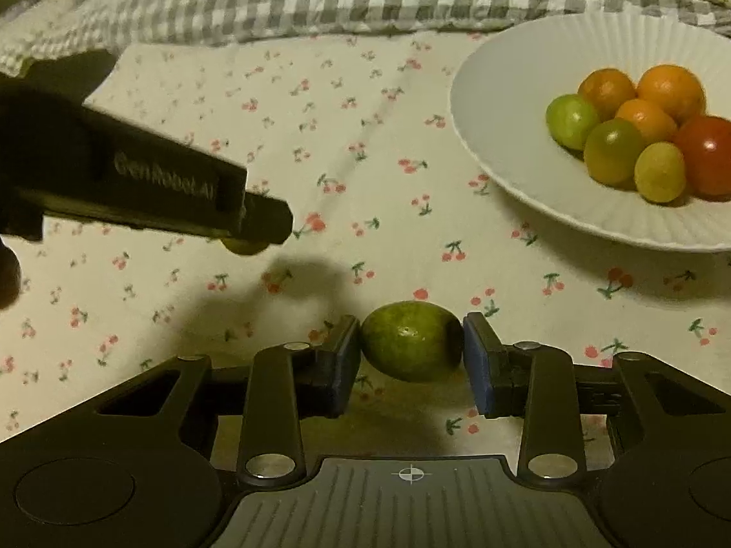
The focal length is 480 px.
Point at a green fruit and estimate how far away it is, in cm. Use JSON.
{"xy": [411, 341], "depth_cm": 12.8}
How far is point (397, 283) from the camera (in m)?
0.214
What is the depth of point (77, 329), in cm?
21.8
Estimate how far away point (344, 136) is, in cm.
29.5
